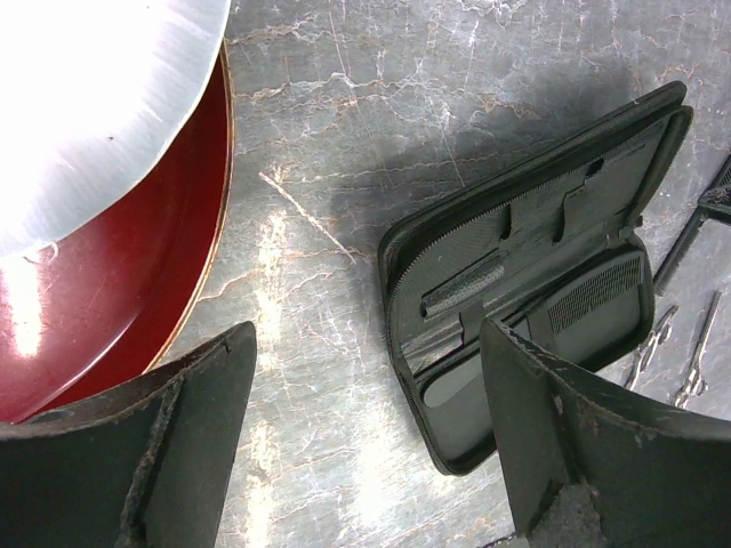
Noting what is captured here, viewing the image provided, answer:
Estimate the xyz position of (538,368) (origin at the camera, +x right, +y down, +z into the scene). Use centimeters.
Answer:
(3.7, 2.1, 9.9)

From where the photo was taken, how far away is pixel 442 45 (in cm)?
21.8

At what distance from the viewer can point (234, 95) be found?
0.183 m

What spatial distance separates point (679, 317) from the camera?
0.446 meters

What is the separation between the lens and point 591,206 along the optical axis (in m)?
0.288

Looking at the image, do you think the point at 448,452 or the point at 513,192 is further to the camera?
the point at 448,452

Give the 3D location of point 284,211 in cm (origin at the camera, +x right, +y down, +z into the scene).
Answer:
(-4.1, -3.0, 21.1)

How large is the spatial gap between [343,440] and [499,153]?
200 mm

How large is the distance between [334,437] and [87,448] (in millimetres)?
232

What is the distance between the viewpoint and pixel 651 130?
25.6cm

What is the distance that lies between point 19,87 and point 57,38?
1.8cm

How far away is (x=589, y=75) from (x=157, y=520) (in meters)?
0.307

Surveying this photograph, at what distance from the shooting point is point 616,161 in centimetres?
26.4

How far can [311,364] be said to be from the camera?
0.251m

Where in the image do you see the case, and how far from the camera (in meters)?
(457,440), 0.312 meters

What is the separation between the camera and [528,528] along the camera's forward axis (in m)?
0.104

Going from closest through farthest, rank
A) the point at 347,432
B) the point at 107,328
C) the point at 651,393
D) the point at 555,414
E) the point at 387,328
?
the point at 555,414 → the point at 107,328 → the point at 387,328 → the point at 347,432 → the point at 651,393

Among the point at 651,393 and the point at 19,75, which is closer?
the point at 19,75
